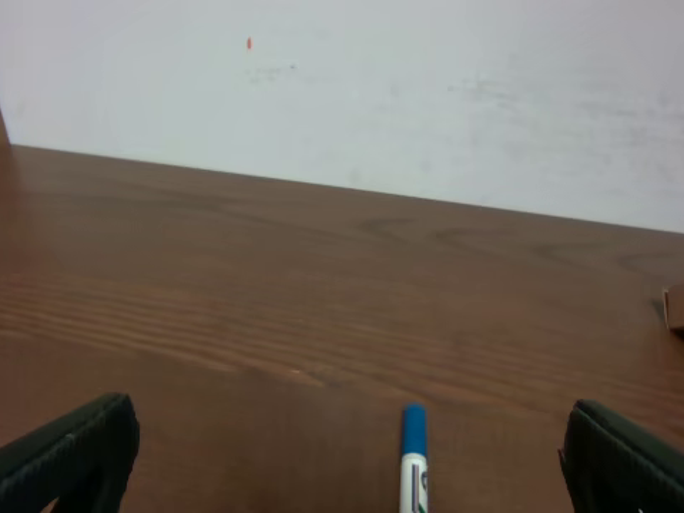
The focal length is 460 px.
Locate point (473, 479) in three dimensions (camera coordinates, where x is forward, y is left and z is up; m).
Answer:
(0.269, -0.077, -0.131)

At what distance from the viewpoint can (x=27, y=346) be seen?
33.3 centimetres

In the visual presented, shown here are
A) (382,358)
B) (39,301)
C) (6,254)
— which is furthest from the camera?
(6,254)

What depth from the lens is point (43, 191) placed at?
548 millimetres

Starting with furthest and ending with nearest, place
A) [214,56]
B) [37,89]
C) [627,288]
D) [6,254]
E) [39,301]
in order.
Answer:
[37,89], [214,56], [627,288], [6,254], [39,301]

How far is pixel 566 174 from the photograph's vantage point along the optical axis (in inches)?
22.42

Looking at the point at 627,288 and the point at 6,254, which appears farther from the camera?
the point at 627,288

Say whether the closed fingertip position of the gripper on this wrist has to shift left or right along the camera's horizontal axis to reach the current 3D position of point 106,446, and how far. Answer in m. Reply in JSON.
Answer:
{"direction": "left", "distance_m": 0.043}

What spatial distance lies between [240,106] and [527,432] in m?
0.49

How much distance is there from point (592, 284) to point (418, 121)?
270 millimetres

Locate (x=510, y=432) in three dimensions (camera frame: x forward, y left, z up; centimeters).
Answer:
(30.0, -11.1, -11.5)

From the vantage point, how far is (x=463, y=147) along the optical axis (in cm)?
57.2

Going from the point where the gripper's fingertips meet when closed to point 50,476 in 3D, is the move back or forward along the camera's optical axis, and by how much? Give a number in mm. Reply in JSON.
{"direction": "back", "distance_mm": 25}

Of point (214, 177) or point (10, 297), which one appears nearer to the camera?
point (10, 297)

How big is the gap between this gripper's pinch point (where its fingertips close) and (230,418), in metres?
0.22

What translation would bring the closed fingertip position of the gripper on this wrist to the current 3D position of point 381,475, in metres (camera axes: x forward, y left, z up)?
(0.172, -0.023, -0.093)

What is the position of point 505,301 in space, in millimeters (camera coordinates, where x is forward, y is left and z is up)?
(429, -152, -42)

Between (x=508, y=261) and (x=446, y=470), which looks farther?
(x=508, y=261)

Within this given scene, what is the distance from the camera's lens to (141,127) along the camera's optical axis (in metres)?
0.62

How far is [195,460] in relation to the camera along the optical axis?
26.6 cm

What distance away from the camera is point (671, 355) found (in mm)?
381

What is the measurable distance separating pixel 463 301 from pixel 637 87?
327 mm

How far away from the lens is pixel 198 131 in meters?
0.61

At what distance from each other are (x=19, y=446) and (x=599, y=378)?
380mm

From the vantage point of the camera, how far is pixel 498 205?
60.4cm

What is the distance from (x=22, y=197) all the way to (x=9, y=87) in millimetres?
202

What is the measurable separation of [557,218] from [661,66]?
0.20m
